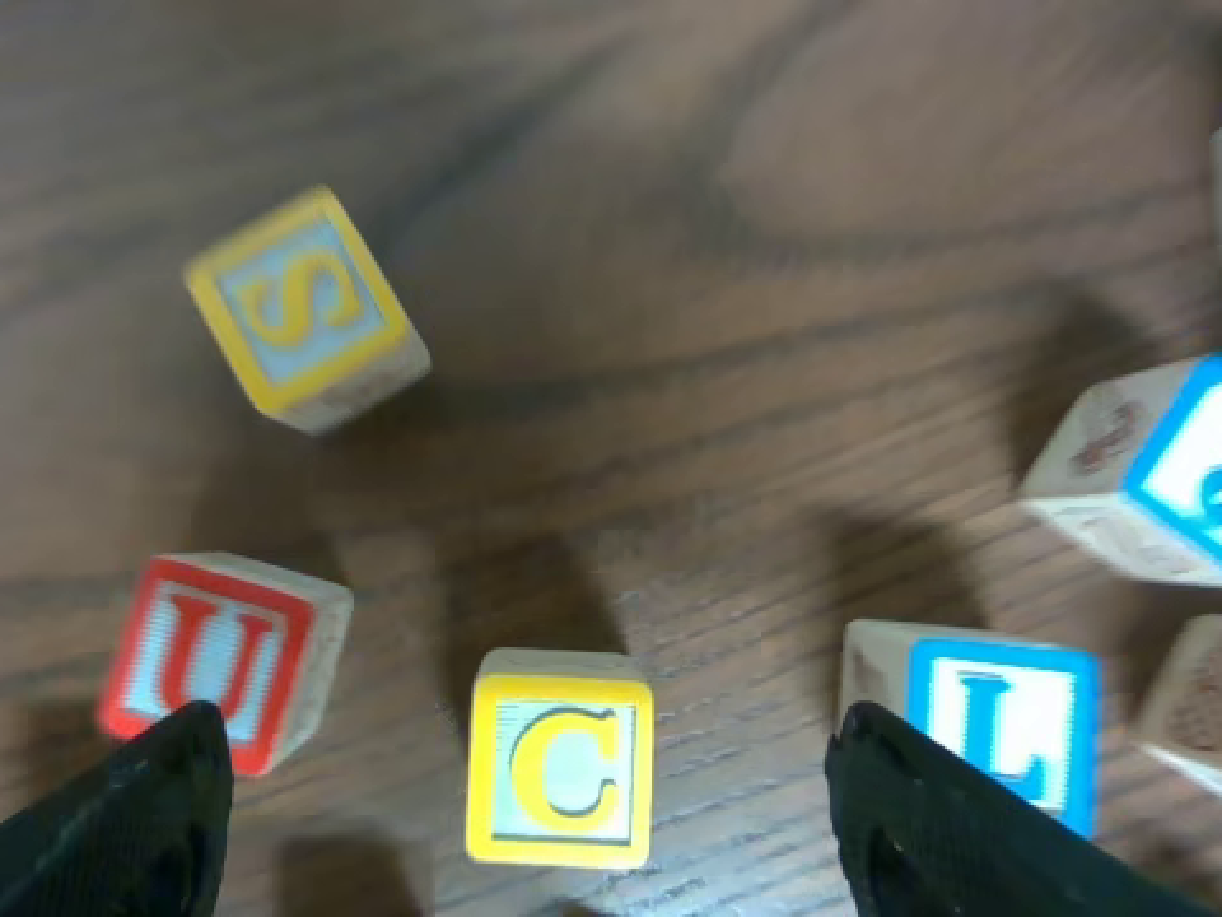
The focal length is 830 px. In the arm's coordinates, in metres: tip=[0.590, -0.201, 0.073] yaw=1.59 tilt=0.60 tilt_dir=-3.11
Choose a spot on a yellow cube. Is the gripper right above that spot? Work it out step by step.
Yellow cube: at (558, 780)
Where the gripper would land: (517, 702)
Gap right in the image ≈ 0.007 m
Gap up in the image ≈ -0.012 m
Image right, in the arm's axes = (cos(yaw), sin(yaw)) = (cos(1.59), sin(1.59)) = (-0.019, 1.000)
Image up, in the arm's axes = (-sin(yaw), cos(yaw)) = (-1.000, -0.019)
Move = gap right · image right + gap up · image up = 0.007 · (-0.019, 1.000) + (-0.012) · (-1.000, -0.019) = (0.012, 0.007) m
Goal = tip + move = (0.590, -0.201) + (0.012, 0.007) = (0.602, -0.194) m
Length of the move = √(0.012² + 0.007²) = 0.014 m
Lined up (within 0.02 m)? 0.014 < 0.02, so yes
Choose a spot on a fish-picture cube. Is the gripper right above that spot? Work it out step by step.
Fish-picture cube: at (1182, 472)
Where the gripper would land: (517, 702)
Gap right in the image ≈ 0.110 m
Gap up in the image ≈ 0.039 m
Image right, in the arm's axes = (cos(yaw), sin(yaw)) = (cos(1.59), sin(1.59)) = (-0.019, 1.000)
Image up, in the arm's axes = (-sin(yaw), cos(yaw)) = (-1.000, -0.019)
Move = gap right · image right + gap up · image up = 0.110 · (-0.019, 1.000) + 0.039 · (-1.000, -0.019) = (-0.041, 0.109) m
Goal = tip + move = (0.590, -0.201) + (-0.041, 0.109) = (0.549, -0.092) m
Length of the move = √((-0.041)² + 0.109²) = 0.116 m
Lined up (within 0.02 m)? 0.116 ≥ 0.02, so no
